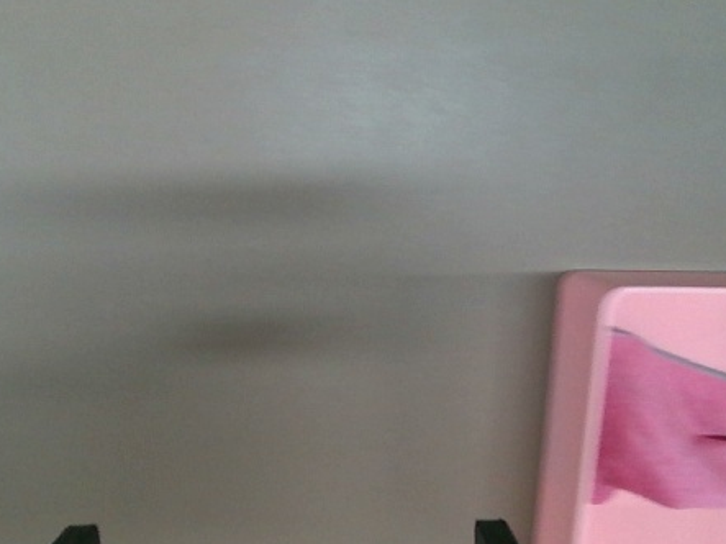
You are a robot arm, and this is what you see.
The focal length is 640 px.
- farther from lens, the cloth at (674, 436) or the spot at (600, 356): cloth at (674, 436)
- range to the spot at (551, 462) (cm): 47
